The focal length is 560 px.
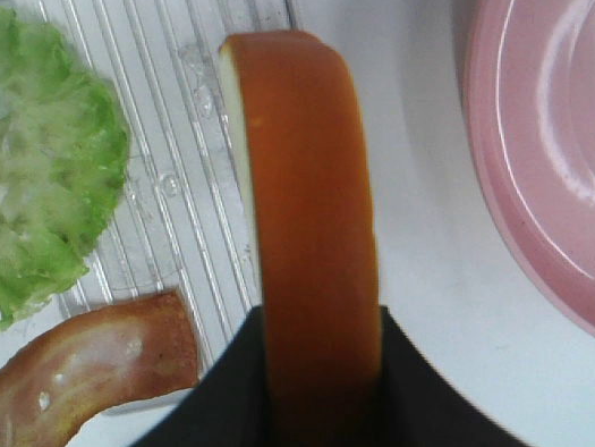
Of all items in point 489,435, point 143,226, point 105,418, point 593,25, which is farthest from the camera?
point 105,418

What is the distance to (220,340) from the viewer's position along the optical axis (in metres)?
0.239

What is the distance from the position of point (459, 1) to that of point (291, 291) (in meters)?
0.158

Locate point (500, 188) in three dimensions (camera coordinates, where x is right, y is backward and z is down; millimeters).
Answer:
(73, -198, -12)

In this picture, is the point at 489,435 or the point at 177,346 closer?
the point at 489,435

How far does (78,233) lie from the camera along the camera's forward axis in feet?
0.718

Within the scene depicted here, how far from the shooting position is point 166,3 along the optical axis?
204mm

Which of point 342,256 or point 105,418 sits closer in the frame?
point 342,256

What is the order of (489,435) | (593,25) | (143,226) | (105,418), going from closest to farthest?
(489,435) < (593,25) < (143,226) < (105,418)

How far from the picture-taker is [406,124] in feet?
0.694

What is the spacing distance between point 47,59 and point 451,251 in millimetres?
169

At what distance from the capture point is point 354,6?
20.1cm

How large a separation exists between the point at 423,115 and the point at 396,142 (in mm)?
14

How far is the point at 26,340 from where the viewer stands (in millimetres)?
244

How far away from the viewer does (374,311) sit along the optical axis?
0.287 ft

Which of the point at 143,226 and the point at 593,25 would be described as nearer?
the point at 593,25

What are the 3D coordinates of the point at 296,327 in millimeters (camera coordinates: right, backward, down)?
(0, -84, 15)

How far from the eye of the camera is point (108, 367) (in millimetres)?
238

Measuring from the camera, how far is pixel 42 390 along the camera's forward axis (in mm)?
218

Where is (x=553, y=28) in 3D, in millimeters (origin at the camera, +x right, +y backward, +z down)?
(89, -190, -68)

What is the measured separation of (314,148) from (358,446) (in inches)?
1.89

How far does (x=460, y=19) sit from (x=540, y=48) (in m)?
0.029

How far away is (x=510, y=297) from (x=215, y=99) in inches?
5.58
